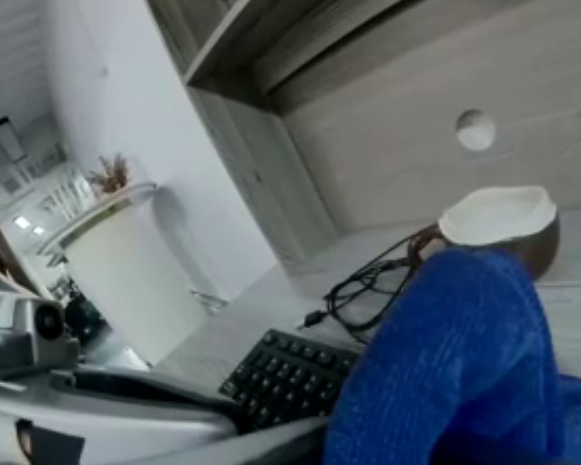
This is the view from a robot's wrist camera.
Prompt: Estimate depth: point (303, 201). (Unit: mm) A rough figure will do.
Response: Approximately 571 mm.

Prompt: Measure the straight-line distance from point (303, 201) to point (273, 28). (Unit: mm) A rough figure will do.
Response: About 280 mm, straight-line.

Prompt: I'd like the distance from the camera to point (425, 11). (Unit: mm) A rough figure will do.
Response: 299 mm or so.

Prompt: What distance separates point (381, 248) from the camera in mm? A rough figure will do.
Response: It's about 435 mm away.

